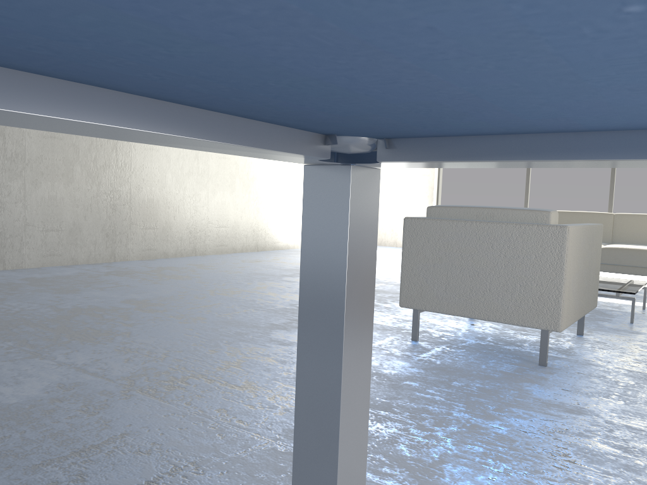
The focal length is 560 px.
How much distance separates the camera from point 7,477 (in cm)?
127

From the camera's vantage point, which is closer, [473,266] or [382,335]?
[473,266]

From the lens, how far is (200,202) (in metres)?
6.11

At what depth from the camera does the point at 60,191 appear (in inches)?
189

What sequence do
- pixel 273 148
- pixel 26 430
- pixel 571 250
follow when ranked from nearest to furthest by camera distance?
pixel 273 148 < pixel 26 430 < pixel 571 250

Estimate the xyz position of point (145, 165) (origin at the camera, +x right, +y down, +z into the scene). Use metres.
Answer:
(-1.74, -0.75, 5.50)

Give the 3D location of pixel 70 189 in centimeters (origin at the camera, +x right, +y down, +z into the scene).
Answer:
(-221, -47, 488)

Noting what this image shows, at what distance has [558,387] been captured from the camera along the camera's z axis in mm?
2075

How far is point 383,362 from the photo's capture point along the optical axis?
230 cm

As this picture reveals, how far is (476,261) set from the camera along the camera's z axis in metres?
2.48

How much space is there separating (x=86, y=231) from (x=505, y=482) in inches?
179

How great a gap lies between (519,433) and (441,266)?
41.2 inches

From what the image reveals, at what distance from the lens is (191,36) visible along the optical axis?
0.36 metres

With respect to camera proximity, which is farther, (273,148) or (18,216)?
(18,216)

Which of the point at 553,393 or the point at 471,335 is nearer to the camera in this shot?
the point at 553,393

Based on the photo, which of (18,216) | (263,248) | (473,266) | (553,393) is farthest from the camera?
(263,248)

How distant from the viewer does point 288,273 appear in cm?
497

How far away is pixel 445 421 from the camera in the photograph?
1701 millimetres

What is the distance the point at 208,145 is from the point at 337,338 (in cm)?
43

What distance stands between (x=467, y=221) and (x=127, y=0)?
2.33 meters

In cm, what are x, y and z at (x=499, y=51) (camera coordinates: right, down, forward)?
(11, -12, 36)

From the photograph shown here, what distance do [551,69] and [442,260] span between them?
2.21 m

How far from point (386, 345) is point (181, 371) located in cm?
96
